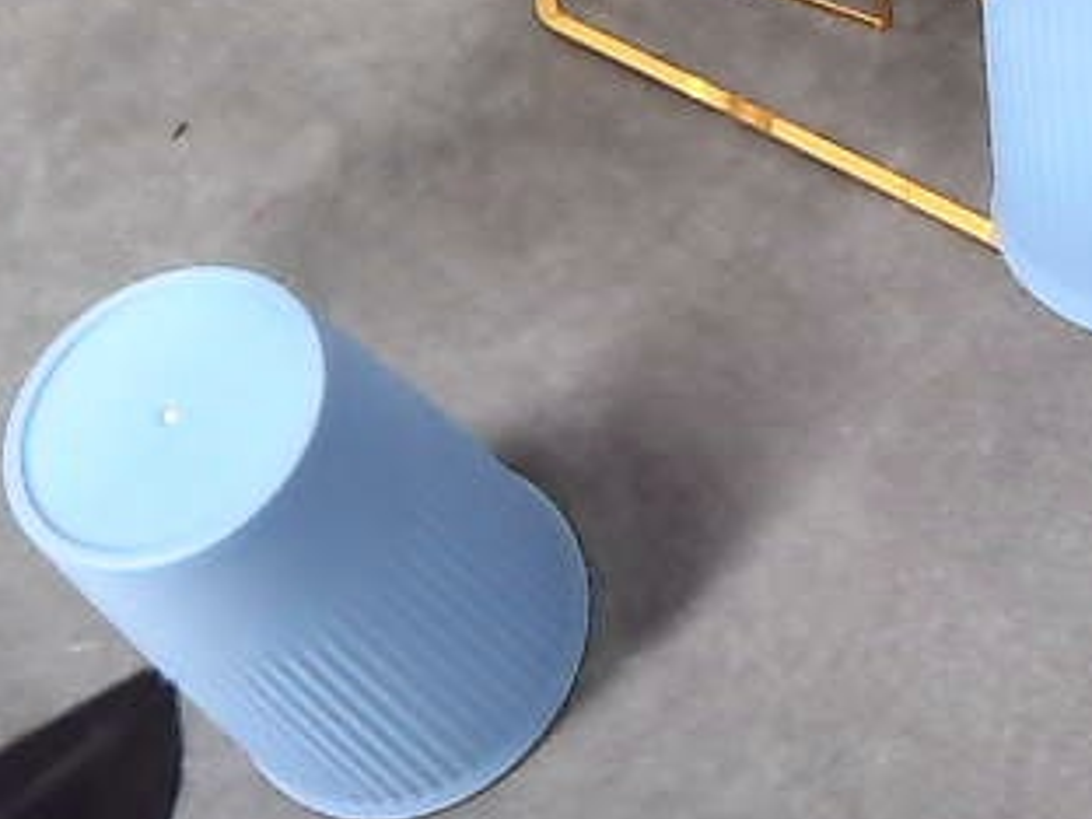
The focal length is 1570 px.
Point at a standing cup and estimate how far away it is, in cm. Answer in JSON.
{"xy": [295, 544], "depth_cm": 25.6}
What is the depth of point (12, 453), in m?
0.262
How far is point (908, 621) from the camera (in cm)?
32.7
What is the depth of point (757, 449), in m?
0.354
